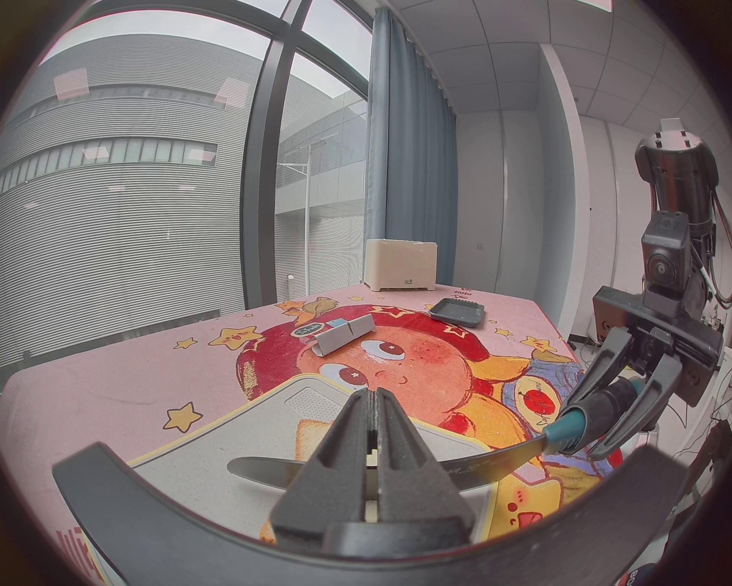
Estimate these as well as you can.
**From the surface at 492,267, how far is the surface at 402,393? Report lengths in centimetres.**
It comes to 270.4 cm.

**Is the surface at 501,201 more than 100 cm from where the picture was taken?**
yes

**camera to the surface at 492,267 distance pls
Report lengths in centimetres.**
Looks like 231.3 cm.

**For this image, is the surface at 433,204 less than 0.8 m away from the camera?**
no

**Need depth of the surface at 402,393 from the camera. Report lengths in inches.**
It's roughly 7.4 in from the lens.

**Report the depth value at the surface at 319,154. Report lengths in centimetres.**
The depth is 90.9 cm.

